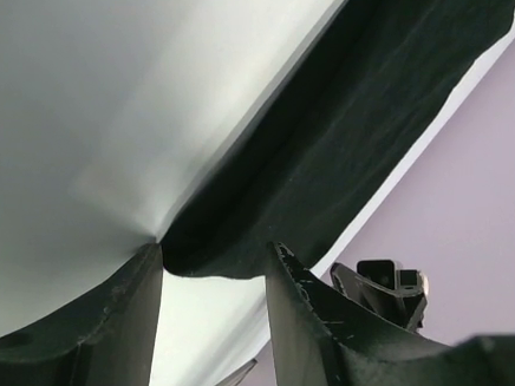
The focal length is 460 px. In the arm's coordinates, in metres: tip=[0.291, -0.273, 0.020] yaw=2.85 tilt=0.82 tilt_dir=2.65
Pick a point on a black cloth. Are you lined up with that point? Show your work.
Black cloth: pixel (432, 5)
Spot straight below the gripper: (177, 223)
Gap right in the picture: about 0.102 m
Gap up in the picture: about 0.038 m
Picture right, in the arm's axes = (cos(yaw), sin(yaw)) = (cos(2.85), sin(2.85)) = (-0.958, 0.287)
Picture up, in the arm's axes = (-sin(yaw), cos(yaw)) = (-0.287, -0.958)
Move = gap right * picture right + gap up * picture up = 0.102 * (-0.958, 0.287) + 0.038 * (-0.287, -0.958) = (-0.109, -0.007) m
Goal = tip + move = (0.291, -0.273) + (-0.109, -0.007) = (0.182, -0.280) m
Distance to move = sqrt((-0.109)^2 + (-0.007)^2) = 0.109 m
Lined up (within 0.02 m)? 0.109 >= 0.02, so no
